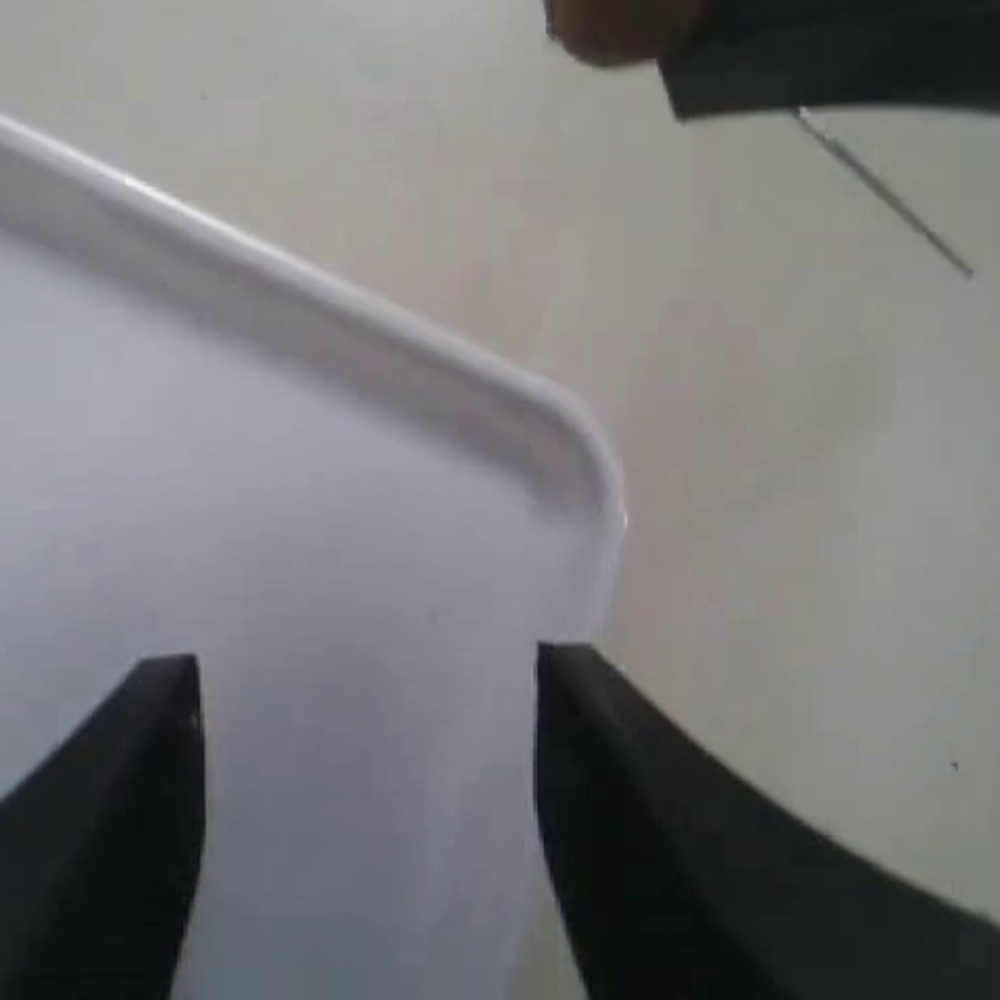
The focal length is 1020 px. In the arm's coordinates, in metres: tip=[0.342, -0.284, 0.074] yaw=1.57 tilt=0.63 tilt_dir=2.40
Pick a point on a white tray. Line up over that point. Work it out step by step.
White tray: at (36, 432)
Where the gripper would land: (157, 655)
Offset right in the picture ~ -0.024 m
Offset up in the picture ~ 0.043 m
Picture right, in the arm's axes = (cos(yaw), sin(yaw)) = (cos(1.57), sin(1.57)) = (0.001, 1.000)
Picture up, in the arm's axes = (-sin(yaw), cos(yaw)) = (-1.000, 0.001)
Move = offset right * picture right + offset up * picture up = -0.024 * (0.001, 1.000) + 0.043 * (-1.000, 0.001) = (-0.043, -0.024) m
New position = tip + move = (0.342, -0.284) + (-0.043, -0.024) = (0.299, -0.308) m
Length of the move = sqrt((-0.043)**2 + (-0.024)**2) = 0.049 m
Lined up to begin with (within 0.02 m)? 0.049 >= 0.02, so no
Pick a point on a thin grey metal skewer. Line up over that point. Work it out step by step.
Thin grey metal skewer: at (819, 134)
Where the gripper would land: (157, 655)
Offset right in the picture ~ 0.186 m
Offset up in the picture ~ 0.138 m
Picture right, in the arm's axes = (cos(yaw), sin(yaw)) = (cos(1.57), sin(1.57)) = (0.001, 1.000)
Picture up, in the arm's axes = (-sin(yaw), cos(yaw)) = (-1.000, 0.001)
Move = offset right * picture right + offset up * picture up = 0.186 * (0.001, 1.000) + 0.138 * (-1.000, 0.001) = (-0.138, 0.186) m
New position = tip + move = (0.342, -0.284) + (-0.138, 0.186) = (0.204, -0.098) m
Length of the move = sqrt((-0.138)**2 + 0.186**2) = 0.232 m
Lined up to begin with (within 0.02 m)? 0.232 >= 0.02, so no
